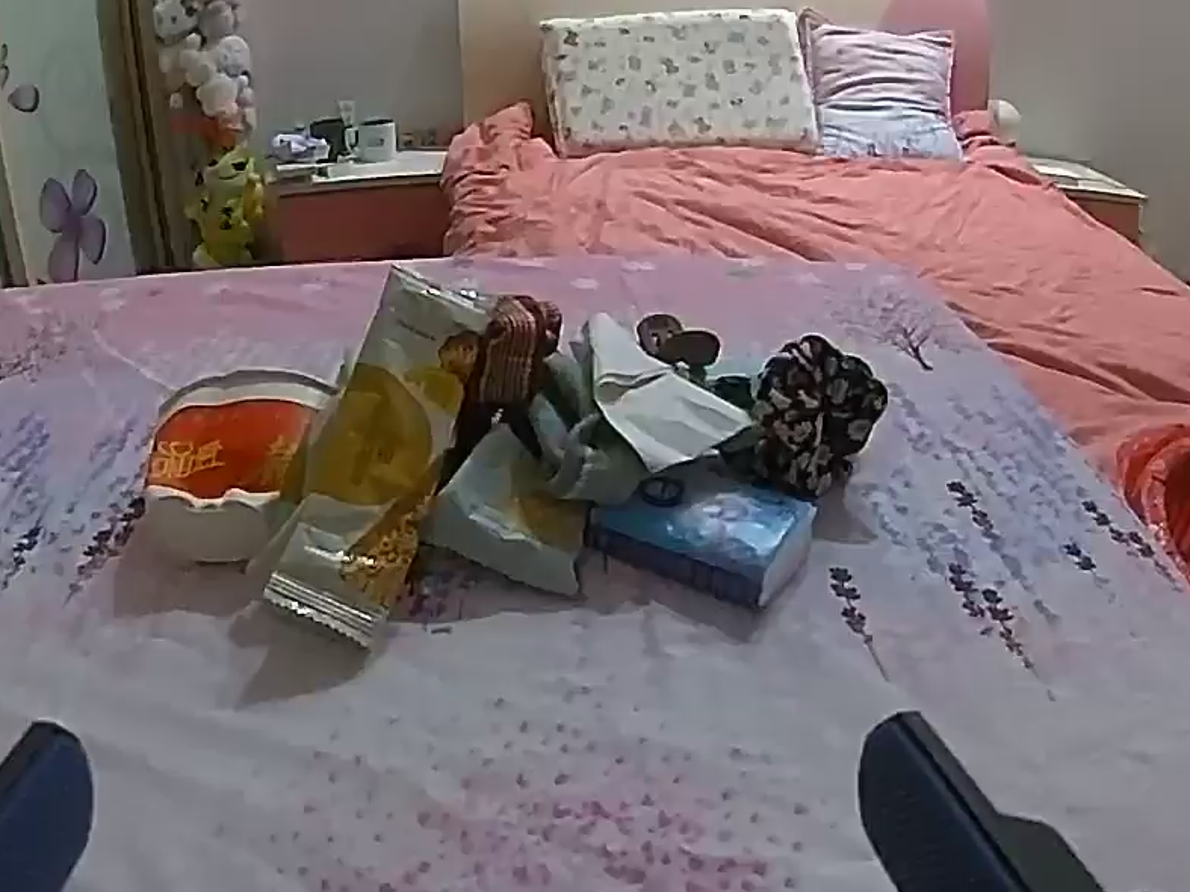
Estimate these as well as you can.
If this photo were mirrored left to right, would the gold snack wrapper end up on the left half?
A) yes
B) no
B)
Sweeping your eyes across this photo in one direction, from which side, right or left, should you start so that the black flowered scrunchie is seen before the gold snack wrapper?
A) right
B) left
A)
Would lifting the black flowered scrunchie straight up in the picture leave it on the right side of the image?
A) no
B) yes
B)
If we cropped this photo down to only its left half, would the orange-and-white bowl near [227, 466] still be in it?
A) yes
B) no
A)
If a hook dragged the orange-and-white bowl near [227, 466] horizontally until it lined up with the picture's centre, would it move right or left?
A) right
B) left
A)
